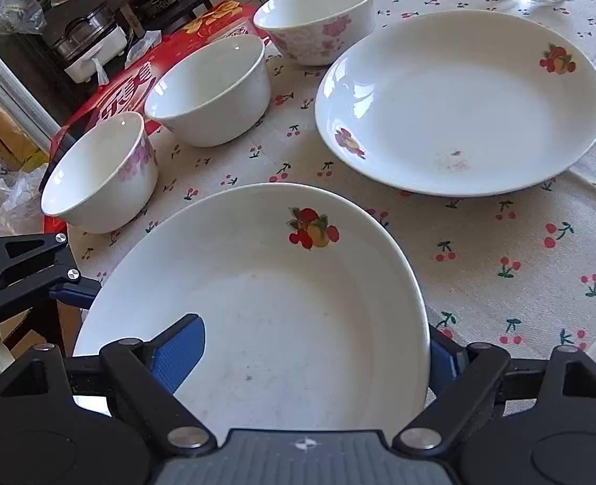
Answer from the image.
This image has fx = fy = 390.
### What is the depth value of the point at (400,351) (centimetres)? A rough figure will do.
12 centimeters.

### Depth difference? the point at (97,102) vs. the point at (575,267). (in centimetres) A rough figure will do.
43 centimeters.

### Camera distance of the point at (277,196) (centimetres)? A rough figure will do.
17 centimeters.

### How much distance lies between the point at (277,196) and the point at (43,248), point to point (centimetres)? A rough figure will do.
15 centimeters.

### camera to the point at (560,81) distance pls
(in centimetres) A rough figure will do.
20 centimeters.

